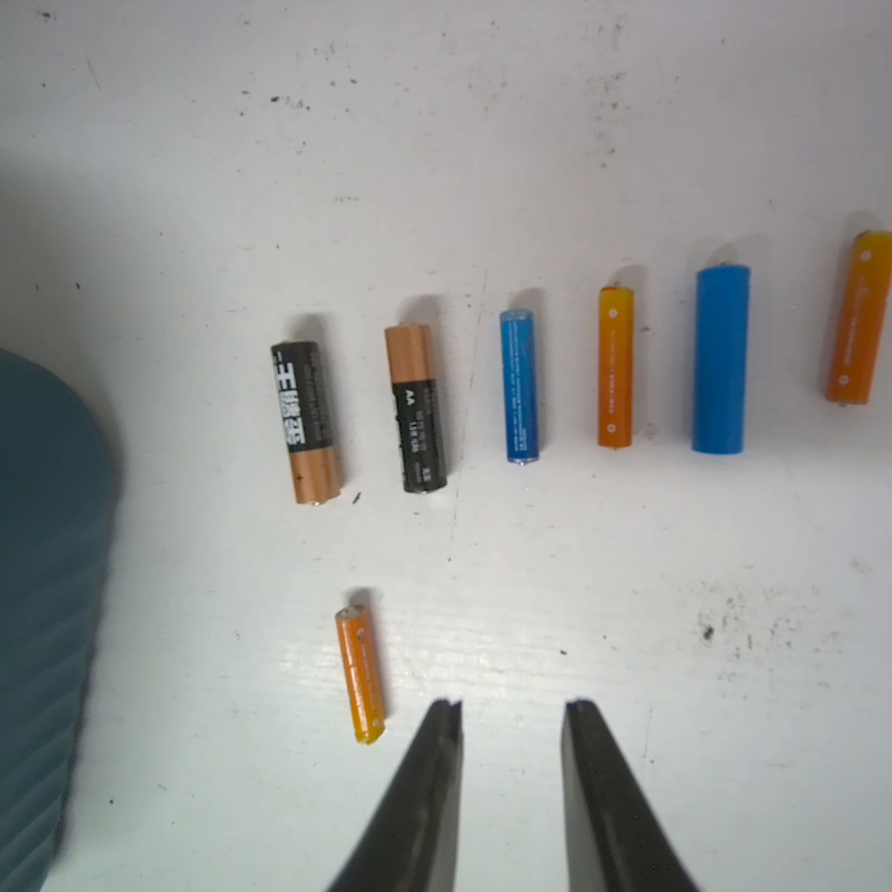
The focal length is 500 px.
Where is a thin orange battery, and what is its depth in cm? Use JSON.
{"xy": [351, 621], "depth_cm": 17.0}
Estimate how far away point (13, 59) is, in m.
0.167
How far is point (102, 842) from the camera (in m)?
0.206
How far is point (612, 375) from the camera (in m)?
0.147
